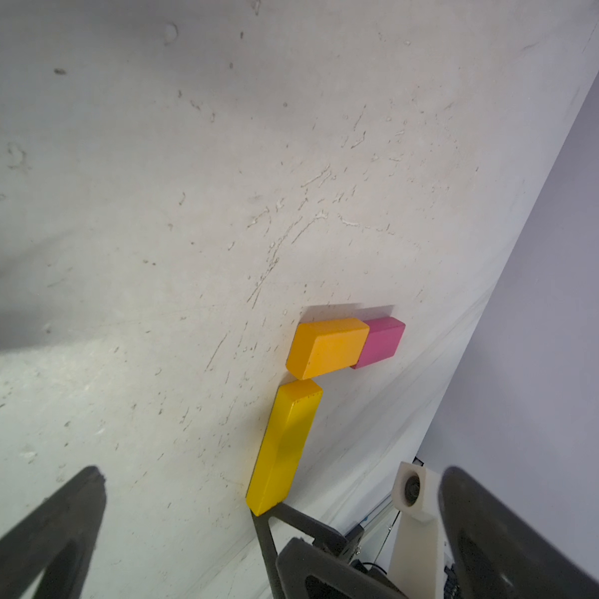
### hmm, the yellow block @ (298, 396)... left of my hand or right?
Going by the photo, right.

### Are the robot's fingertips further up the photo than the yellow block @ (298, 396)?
No.

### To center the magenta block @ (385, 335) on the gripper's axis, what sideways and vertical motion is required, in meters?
Move 0.083 meters right and 0.053 meters down.

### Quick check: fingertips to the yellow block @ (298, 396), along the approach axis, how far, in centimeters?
I'd say 9.7 centimeters.

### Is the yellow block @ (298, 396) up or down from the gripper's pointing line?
Shift down.

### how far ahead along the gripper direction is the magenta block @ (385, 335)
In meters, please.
About 0.152 meters.

